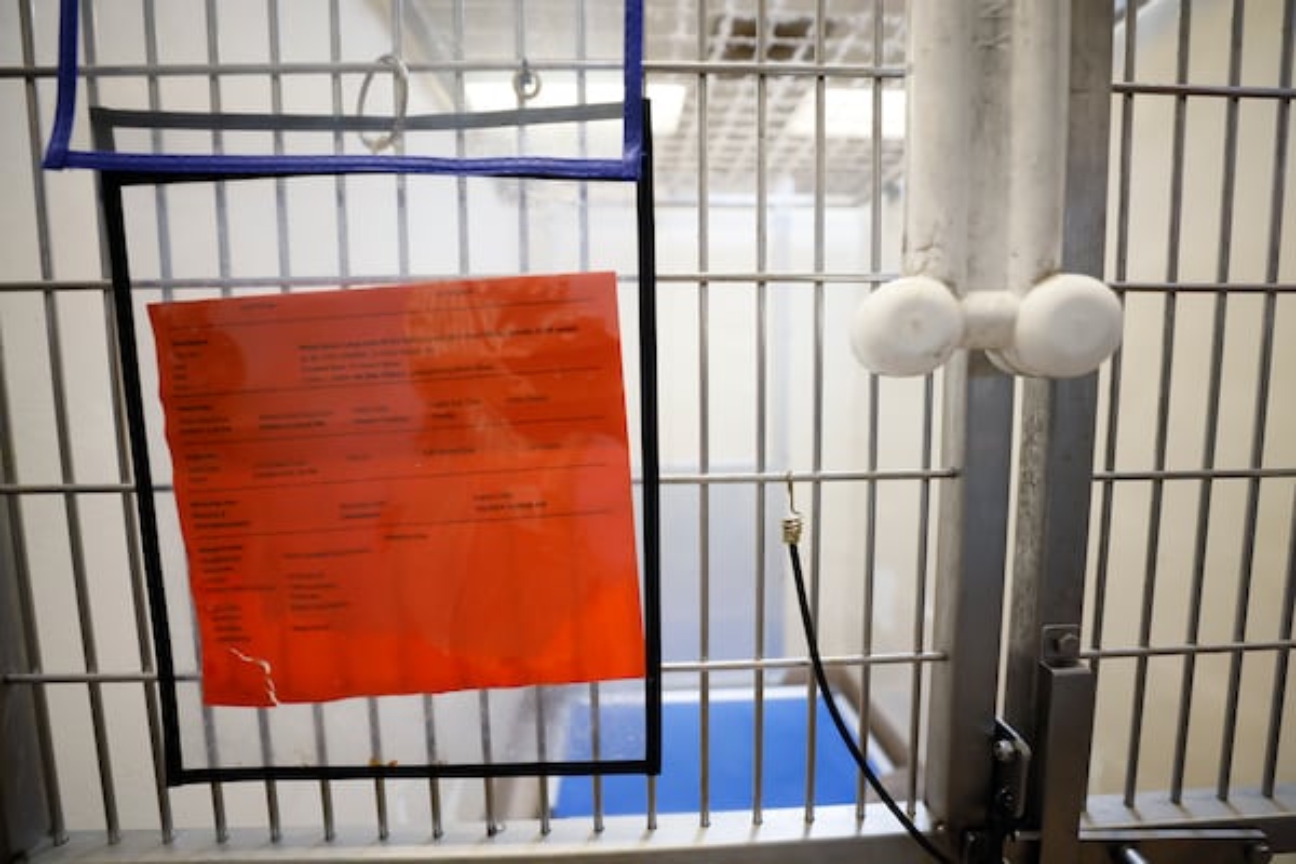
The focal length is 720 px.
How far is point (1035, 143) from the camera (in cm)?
30.1
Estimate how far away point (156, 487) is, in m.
0.334
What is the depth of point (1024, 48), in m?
0.302
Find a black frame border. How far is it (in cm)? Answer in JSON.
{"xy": [145, 469], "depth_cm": 33.2}
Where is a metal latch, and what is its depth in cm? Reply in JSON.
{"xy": [1009, 772], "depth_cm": 34.6}
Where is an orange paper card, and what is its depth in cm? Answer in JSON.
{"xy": [405, 489], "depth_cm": 33.0}
